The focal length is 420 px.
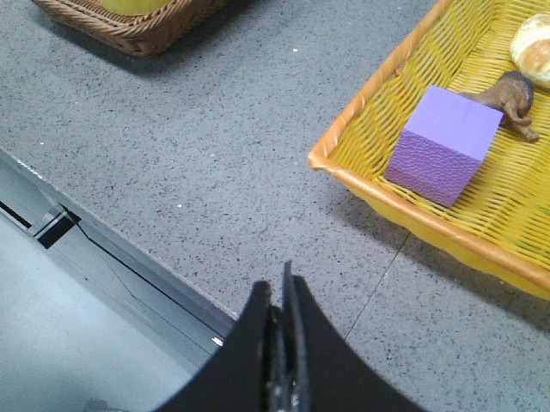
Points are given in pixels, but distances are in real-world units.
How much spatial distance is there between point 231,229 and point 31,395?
1012 millimetres

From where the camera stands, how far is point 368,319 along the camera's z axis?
31.1 centimetres

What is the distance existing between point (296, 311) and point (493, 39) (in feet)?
1.622

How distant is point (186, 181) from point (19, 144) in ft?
0.577

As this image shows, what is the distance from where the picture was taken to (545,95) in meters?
0.430

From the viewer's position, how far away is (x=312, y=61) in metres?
0.482

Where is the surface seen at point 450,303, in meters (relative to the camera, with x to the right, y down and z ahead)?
(0.133, 0.080, 0.317)

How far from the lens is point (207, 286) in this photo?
329 millimetres

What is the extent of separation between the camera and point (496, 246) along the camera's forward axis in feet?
0.851

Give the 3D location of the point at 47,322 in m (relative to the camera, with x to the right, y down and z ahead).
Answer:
(-0.609, 0.342, 1.157)

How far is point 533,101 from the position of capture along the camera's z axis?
42.6 cm

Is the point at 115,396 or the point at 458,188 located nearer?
the point at 458,188

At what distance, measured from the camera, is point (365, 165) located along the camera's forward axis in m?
0.352

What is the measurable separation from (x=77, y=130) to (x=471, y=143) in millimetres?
360

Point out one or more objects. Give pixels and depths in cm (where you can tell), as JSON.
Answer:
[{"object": "yellow basket", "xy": [404, 197]}, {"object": "bread roll", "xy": [533, 47], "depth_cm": 41.5}, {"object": "purple block", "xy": [444, 144], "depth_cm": 30.6}]

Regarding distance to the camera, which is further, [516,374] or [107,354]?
[107,354]

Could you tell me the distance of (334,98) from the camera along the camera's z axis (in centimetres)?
44.7

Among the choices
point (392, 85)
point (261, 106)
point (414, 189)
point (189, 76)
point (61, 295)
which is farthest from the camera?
point (61, 295)
